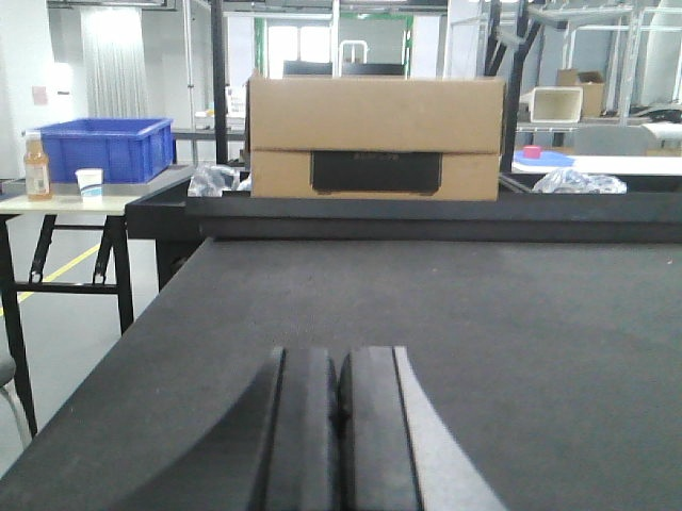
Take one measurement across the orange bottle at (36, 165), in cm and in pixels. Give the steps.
Real size ≈ 18.5 cm
Edge pixels: (33, 131), (39, 199)
Apparent size = √((39 − 33)² + (199 − 131)²) = 68 px
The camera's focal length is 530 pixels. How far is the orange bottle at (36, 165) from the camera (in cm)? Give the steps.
Distance from the camera = focal length × real size / apparent size = 530 × 18.5 / 68 = 144.2 cm
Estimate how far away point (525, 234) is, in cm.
94.7
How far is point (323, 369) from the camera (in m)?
0.099
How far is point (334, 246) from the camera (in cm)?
91.7
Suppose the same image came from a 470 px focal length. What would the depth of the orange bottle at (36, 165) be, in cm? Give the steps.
Distance from the camera = focal length × real size / apparent size = 470 × 18.5 / 68 = 127.9 cm
